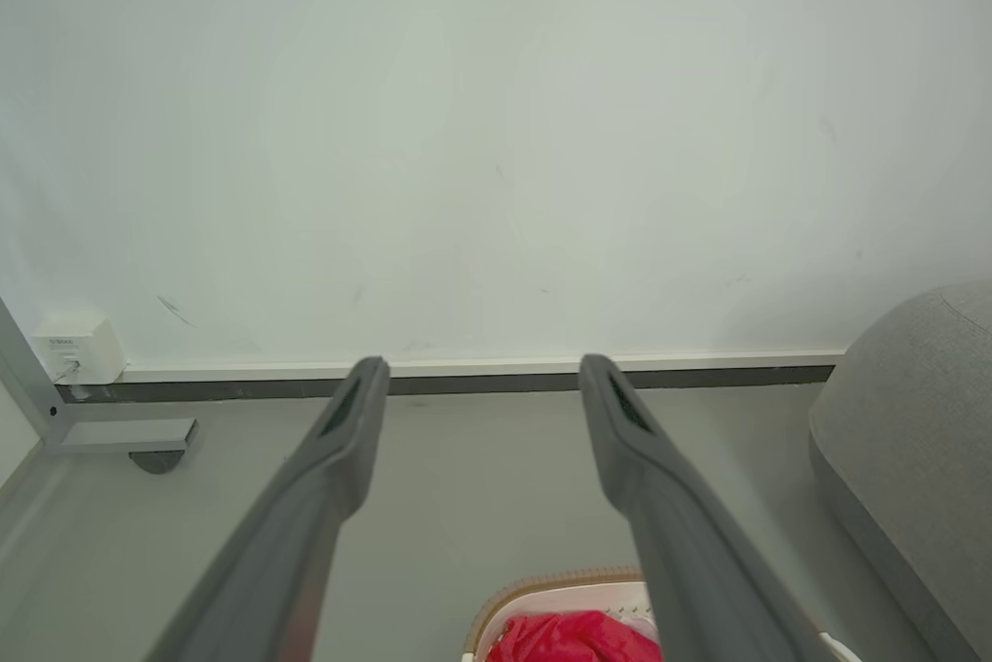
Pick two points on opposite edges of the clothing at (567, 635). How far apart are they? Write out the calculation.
Physical span ≈ 12.7 cm
Opposite edges: (502, 635), (643, 635)
Apparent span = 643 − 502 = 141 px
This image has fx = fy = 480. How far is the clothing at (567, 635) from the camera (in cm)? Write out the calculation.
Depth = focal length × physical span ÷ apparent span = 480 × 12.7 ÷ 141 = 43.2 cm
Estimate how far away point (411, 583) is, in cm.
55.3
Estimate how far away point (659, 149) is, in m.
0.607
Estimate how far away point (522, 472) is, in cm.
68.9
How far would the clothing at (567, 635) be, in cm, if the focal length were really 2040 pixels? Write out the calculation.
Depth = focal length × physical span ÷ apparent span = 2040 × 12.7 ÷ 141 = 183.7 cm
